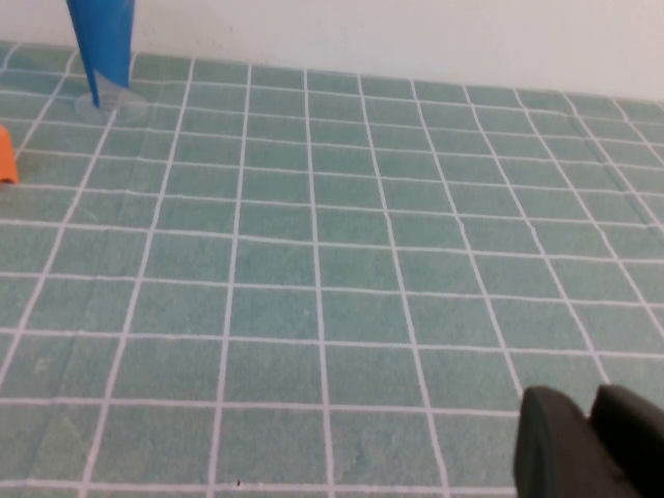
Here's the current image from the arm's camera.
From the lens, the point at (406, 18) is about fifty centimetres away.
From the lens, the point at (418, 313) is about thirty-three centimetres away.
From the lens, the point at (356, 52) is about fifty-one centimetres away.
